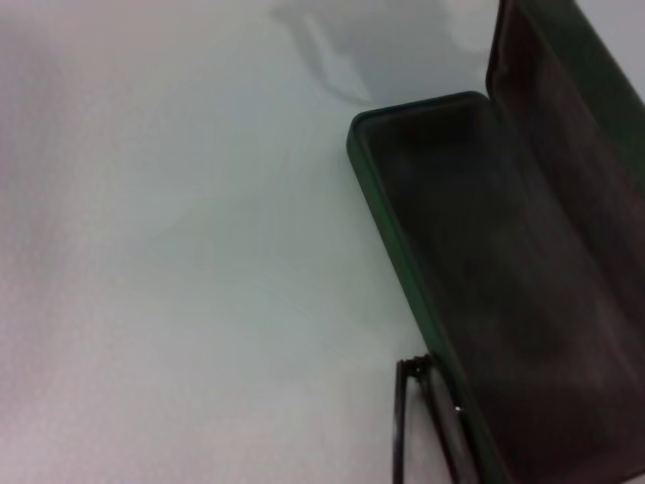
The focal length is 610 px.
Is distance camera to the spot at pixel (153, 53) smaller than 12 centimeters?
No
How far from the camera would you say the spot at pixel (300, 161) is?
26.0 centimeters
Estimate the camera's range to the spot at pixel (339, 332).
23.4 centimeters
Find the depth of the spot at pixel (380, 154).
24.7 centimeters
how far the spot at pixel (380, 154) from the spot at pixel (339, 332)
7.3 centimeters
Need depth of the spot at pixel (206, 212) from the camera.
24.4 centimeters
